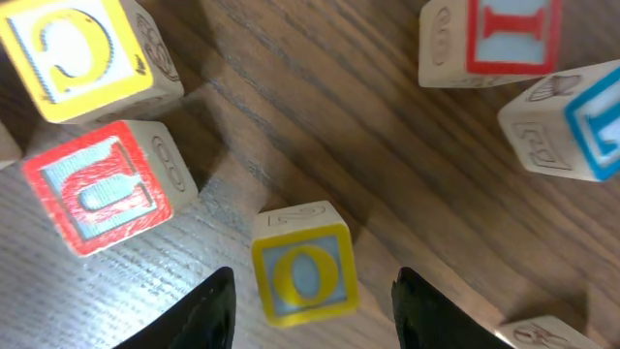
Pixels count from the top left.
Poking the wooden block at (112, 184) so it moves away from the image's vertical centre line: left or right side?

right

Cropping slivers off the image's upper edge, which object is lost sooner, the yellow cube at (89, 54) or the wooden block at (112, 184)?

the yellow cube

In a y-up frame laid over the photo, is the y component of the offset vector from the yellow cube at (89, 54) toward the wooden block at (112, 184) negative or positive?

negative

